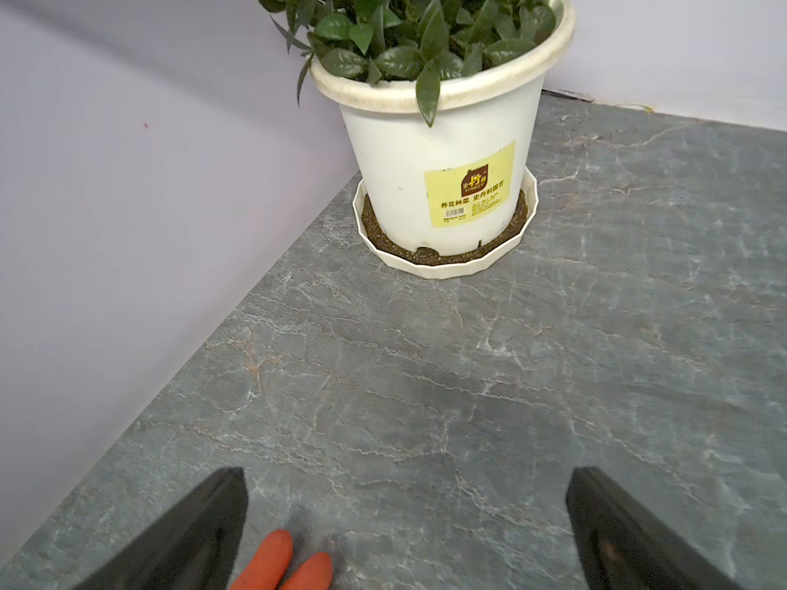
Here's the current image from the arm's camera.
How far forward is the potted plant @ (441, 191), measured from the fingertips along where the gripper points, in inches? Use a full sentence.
In the gripper's forward direction, the gap from the tips to the potted plant @ (441, 191) measures 6.8 inches.
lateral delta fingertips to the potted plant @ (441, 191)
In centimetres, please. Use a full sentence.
To line the gripper up with the potted plant @ (441, 191), it needs to move 2.9 centimetres to the right.
